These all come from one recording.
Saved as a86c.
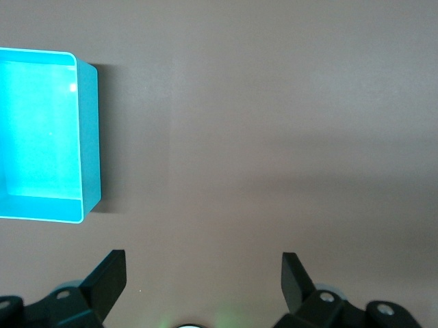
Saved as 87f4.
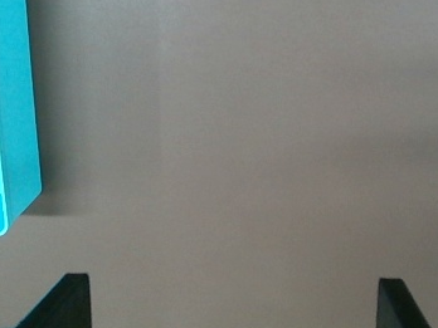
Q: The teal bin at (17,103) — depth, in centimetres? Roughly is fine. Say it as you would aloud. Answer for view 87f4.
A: Fifty-eight centimetres
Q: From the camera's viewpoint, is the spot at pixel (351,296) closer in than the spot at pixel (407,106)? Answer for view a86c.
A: No
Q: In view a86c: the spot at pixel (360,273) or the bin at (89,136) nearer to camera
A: The bin at (89,136)
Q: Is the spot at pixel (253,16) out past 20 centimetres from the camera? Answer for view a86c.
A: Yes
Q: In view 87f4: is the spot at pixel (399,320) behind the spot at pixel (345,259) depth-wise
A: No
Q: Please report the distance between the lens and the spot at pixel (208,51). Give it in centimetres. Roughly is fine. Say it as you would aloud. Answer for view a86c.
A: Fifty-five centimetres
